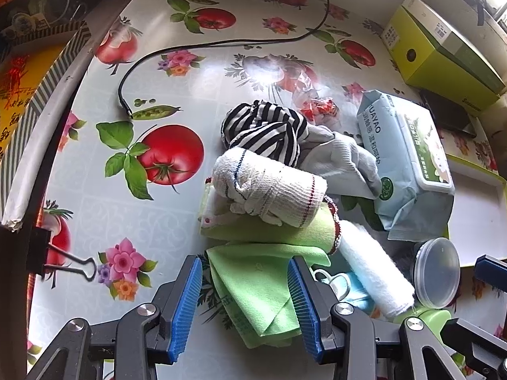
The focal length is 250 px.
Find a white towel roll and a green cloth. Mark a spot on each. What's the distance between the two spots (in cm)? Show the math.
White towel roll: pixel (267, 189), depth ≈ 16.1 cm
Green cloth: pixel (247, 273), depth ≈ 17.9 cm
Difference across the image ≈ 6.4 cm
Depth difference = 17.9 − 16.1 = 1.8 cm
Straight-line distance = √(difference across the image² + depth difference²) = √(6.4² + 1.8²) = 6.6 cm
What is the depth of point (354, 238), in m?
0.20
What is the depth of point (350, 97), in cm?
29.2
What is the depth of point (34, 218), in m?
0.20
